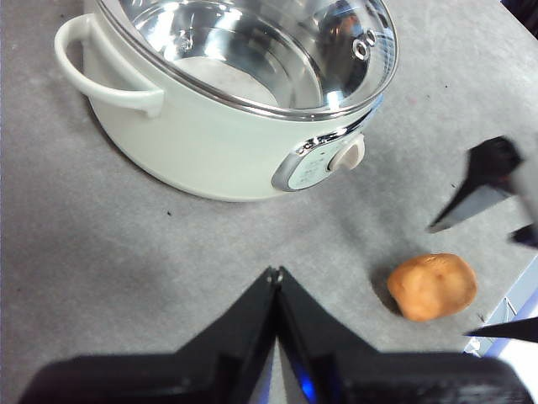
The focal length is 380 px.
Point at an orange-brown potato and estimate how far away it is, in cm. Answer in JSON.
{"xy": [432, 286], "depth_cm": 34.5}
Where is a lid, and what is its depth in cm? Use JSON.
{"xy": [287, 59], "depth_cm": 42.1}
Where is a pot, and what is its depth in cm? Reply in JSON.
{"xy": [239, 100], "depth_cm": 23.5}
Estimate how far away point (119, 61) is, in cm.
24.3
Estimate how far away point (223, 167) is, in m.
0.29
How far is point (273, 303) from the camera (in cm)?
10.9
